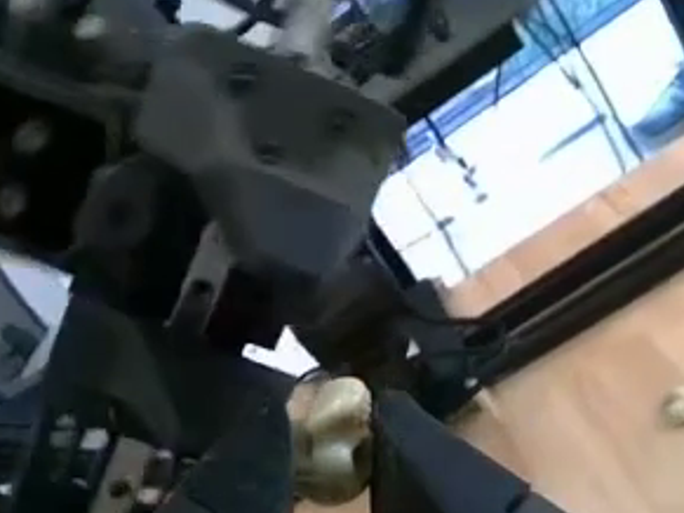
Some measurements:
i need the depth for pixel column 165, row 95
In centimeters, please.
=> Somewhere near 17.3 centimeters.
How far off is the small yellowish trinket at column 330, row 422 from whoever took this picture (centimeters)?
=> It's 10.1 centimeters away.
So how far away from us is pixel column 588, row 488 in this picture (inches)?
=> Its depth is about 19.1 inches.
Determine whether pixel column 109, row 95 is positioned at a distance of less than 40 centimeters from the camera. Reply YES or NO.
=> YES
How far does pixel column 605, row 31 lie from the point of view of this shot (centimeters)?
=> 346.1 centimeters, roughly.
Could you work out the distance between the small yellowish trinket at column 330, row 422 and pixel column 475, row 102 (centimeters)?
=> Around 347.9 centimeters, point to point.
